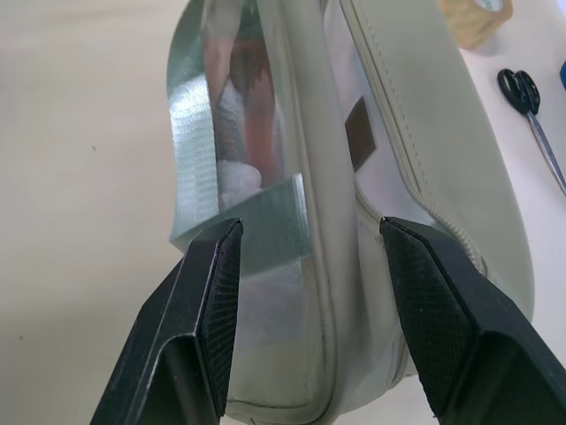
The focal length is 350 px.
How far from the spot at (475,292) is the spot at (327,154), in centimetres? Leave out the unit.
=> 5.4
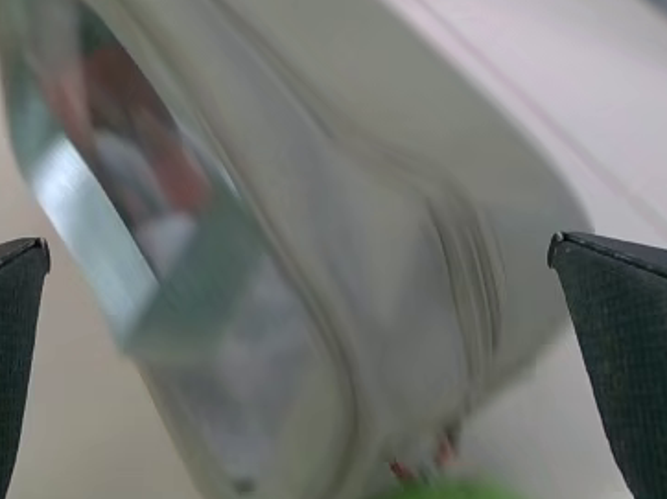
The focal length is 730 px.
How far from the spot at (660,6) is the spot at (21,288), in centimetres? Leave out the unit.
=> 51.7
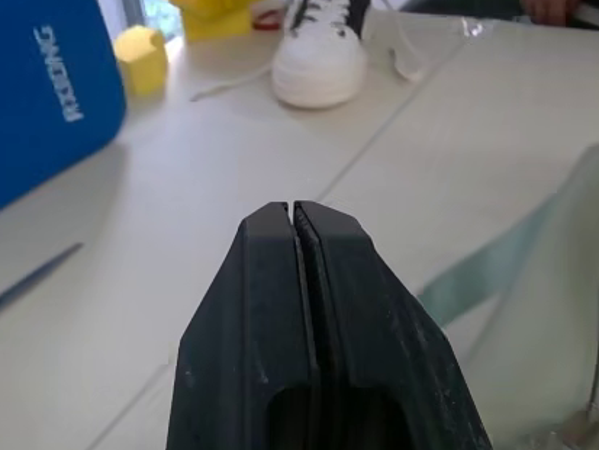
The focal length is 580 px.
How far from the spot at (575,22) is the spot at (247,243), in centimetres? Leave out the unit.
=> 83.9
